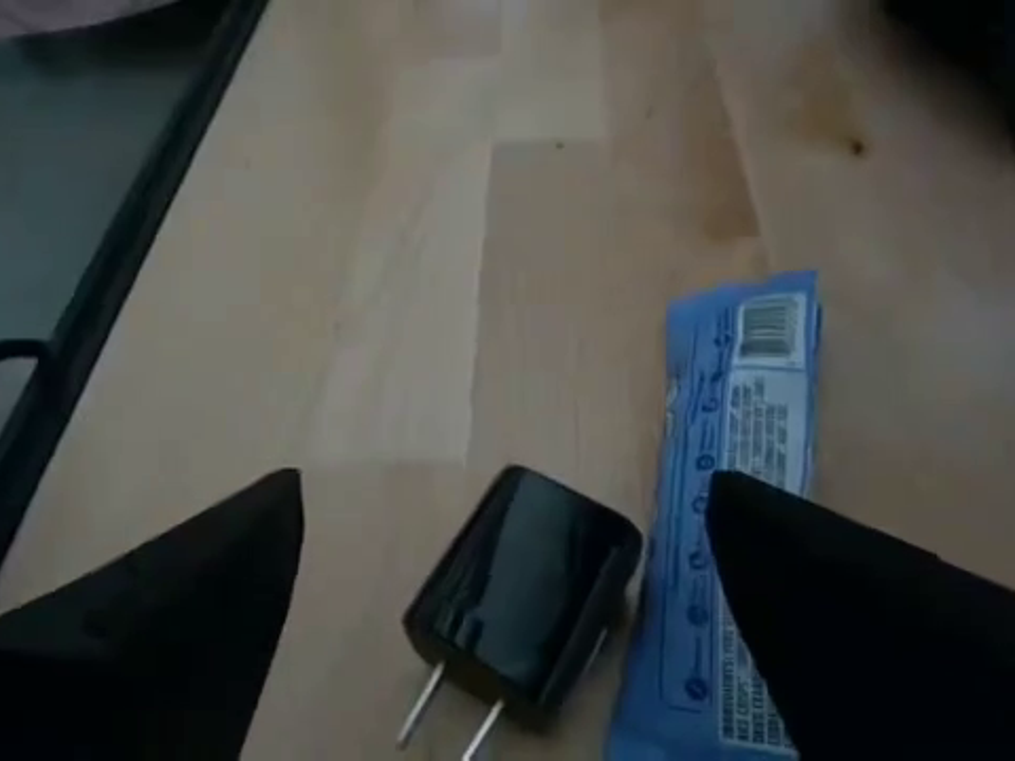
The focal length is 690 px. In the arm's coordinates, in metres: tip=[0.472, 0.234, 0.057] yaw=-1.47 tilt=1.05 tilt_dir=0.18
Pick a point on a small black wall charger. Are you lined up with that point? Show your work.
Small black wall charger: at (525, 592)
Spot straight below the gripper: (508, 564)
Offset right in the image ~ 0.002 m
Offset up in the image ~ -0.005 m
Image right, in the arm's axes = (cos(yaw), sin(yaw)) = (cos(-1.47), sin(-1.47)) = (0.101, -0.995)
Image up, in the arm's axes = (-sin(yaw), cos(yaw)) = (0.995, 0.101)
Move = offset right * image right + offset up * image up = 0.002 * (0.101, -0.995) + (-0.005) * (0.995, 0.101) = (-0.005, -0.002) m
New position = tip + move = (0.472, 0.234) + (-0.005, -0.002) = (0.467, 0.232) m
Length of the move = sqrt((-0.005)**2 + (-0.002)**2) = 0.005 m
Lined up (within 0.02 m)? 0.005 < 0.02, so yes
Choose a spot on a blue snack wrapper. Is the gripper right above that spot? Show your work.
Blue snack wrapper: at (698, 434)
Spot straight below the gripper: (508, 564)
Offset right in the image ~ 0.044 m
Offset up in the image ~ 0.036 m
Image right, in the arm's axes = (cos(yaw), sin(yaw)) = (cos(-1.47), sin(-1.47)) = (0.101, -0.995)
Image up, in the arm's axes = (-sin(yaw), cos(yaw)) = (0.995, 0.101)
Move = offset right * image right + offset up * image up = 0.044 * (0.101, -0.995) + 0.036 * (0.995, 0.101) = (0.040, -0.040) m
New position = tip + move = (0.472, 0.234) + (0.040, -0.040) = (0.512, 0.194) m
Length of the move = sqrt(0.040**2 + (-0.040)**2) = 0.057 m
Lined up (within 0.02 m)? 0.057 >= 0.02, so no
